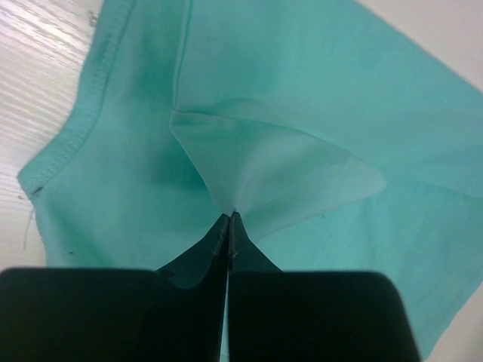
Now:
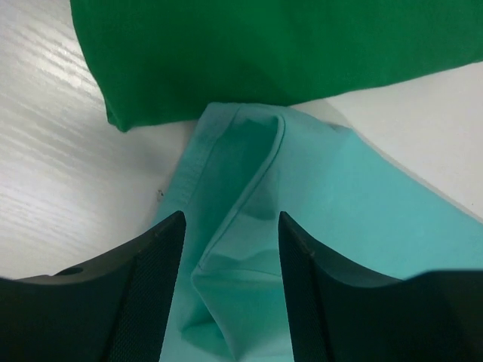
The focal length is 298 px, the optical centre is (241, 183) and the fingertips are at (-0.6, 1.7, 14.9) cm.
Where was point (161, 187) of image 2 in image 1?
[91, 7]
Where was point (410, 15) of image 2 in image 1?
out of view
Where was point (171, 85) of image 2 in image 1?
out of view
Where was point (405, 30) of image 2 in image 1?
out of view
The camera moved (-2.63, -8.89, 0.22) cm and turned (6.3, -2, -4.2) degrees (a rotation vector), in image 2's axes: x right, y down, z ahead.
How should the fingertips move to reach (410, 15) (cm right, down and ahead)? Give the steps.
In image 1: out of view, so can't triangulate
Depth ≈ 15.4 cm
Right of the camera ≈ 8.9 cm
Down from the camera ≈ -8.9 cm
Offset = (right, down, depth) - fingertips = (8.9, -8.9, 15.4) - (-0.6, 1.7, 14.9) = (9.5, -10.6, 0.5) cm
Is that point where the fingertips would close? no
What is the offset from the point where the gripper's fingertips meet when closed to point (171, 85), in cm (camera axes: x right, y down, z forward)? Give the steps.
In image 1: out of view, so can't triangulate
Depth ≈ 13.5 cm
Right of the camera = (x - centre x) × depth / focal length = (171 - 241) × 13.5 / 298 = -3.2 cm
Down from the camera = (y - centre y) × depth / focal length = (85 - 183) × 13.5 / 298 = -4.4 cm
Offset = (right, down, depth) - fingertips = (-3.2, -4.4, 13.5) - (-0.6, 1.7, 14.9) = (-2.6, -6.1, -1.4) cm
Is that point where the fingertips would close? no
